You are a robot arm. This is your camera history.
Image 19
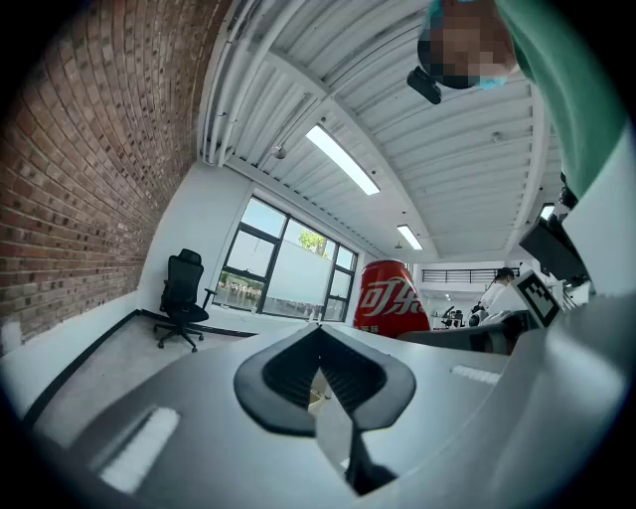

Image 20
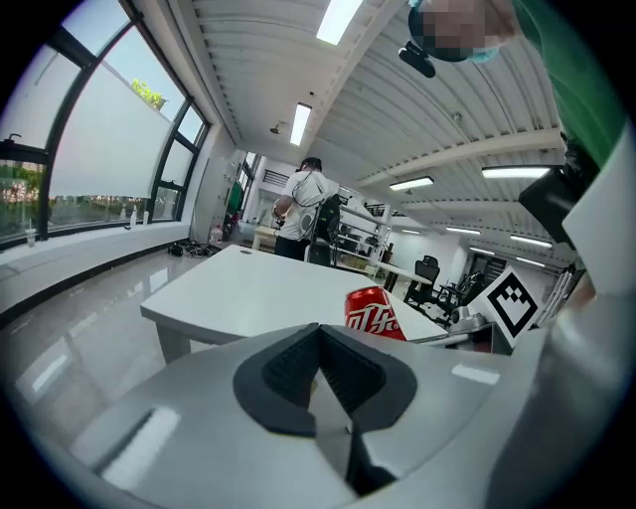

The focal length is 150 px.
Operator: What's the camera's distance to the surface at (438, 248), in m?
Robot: 4.29 meters
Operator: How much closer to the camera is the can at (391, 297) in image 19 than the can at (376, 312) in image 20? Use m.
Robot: 0.03 meters
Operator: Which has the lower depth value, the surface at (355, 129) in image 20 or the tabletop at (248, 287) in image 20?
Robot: the tabletop at (248, 287) in image 20
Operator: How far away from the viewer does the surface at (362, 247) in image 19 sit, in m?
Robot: 4.17 meters
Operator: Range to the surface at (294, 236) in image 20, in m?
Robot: 1.20 meters
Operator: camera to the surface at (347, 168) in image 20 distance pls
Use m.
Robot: 3.64 meters
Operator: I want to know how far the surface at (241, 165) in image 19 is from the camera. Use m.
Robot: 2.20 meters
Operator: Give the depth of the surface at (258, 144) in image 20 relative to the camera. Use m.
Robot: 3.35 meters
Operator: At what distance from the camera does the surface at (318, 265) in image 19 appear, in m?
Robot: 3.66 meters
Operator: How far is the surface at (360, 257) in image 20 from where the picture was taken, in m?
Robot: 4.36 meters
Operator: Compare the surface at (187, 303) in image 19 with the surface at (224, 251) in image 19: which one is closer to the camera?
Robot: the surface at (187, 303) in image 19
